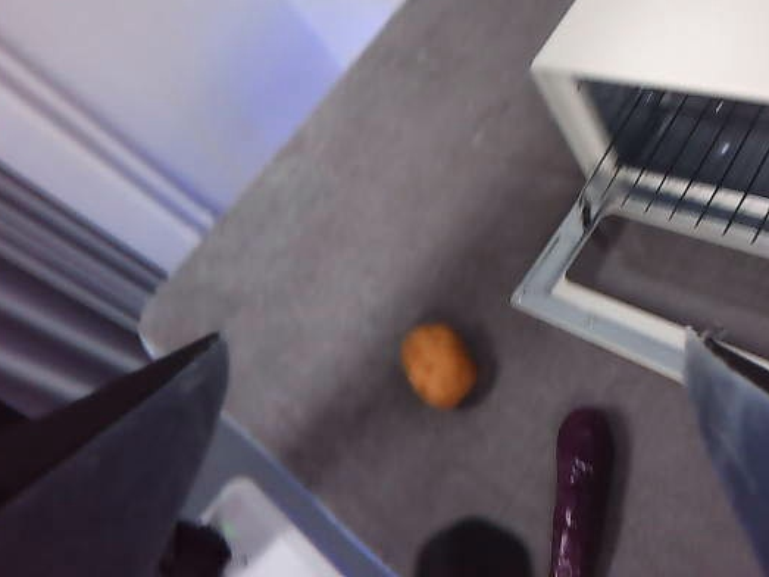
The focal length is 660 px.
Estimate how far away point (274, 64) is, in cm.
167.6
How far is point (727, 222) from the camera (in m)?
0.594
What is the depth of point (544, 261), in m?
0.638
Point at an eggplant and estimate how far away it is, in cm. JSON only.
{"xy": [585, 440], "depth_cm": 53.4}
